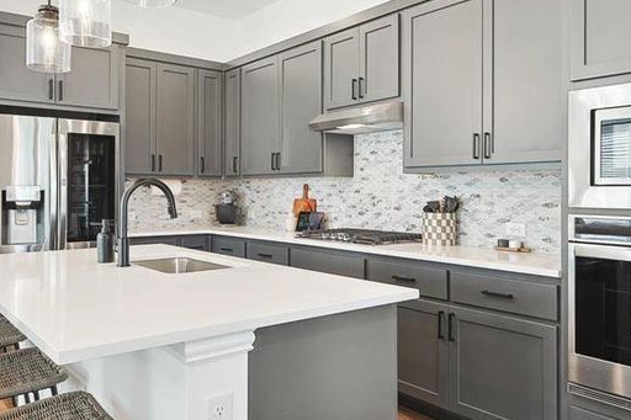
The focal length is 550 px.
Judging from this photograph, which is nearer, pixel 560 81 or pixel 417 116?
pixel 560 81

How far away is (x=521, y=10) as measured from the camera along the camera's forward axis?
2795 mm

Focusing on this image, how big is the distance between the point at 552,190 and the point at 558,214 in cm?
14

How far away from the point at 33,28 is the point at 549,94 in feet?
8.04

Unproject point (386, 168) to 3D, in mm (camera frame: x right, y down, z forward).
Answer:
(507, -309, 4009)

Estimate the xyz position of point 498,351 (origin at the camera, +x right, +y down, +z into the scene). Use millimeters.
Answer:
(861, 664, 2691)

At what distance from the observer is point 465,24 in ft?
10.1

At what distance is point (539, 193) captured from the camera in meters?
3.10

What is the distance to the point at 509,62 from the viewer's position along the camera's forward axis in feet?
9.42

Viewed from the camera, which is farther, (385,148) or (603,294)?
(385,148)

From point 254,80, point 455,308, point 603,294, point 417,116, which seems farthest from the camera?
point 254,80

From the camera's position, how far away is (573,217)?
235 cm

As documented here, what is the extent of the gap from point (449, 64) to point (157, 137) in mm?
2632

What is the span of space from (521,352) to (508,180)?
105 centimetres

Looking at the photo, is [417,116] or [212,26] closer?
[417,116]

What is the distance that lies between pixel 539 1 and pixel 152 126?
3189 millimetres

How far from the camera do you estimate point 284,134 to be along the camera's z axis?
4446mm

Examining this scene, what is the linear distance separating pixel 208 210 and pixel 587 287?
3833 millimetres

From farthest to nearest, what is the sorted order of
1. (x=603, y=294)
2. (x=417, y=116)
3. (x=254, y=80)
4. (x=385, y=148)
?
(x=254, y=80) > (x=385, y=148) > (x=417, y=116) > (x=603, y=294)

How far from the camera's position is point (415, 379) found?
3071mm

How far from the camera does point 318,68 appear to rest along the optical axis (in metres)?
4.09

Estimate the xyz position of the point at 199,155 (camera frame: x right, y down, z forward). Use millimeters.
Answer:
(-1068, -501, 4994)

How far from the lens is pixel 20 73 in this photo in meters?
3.78
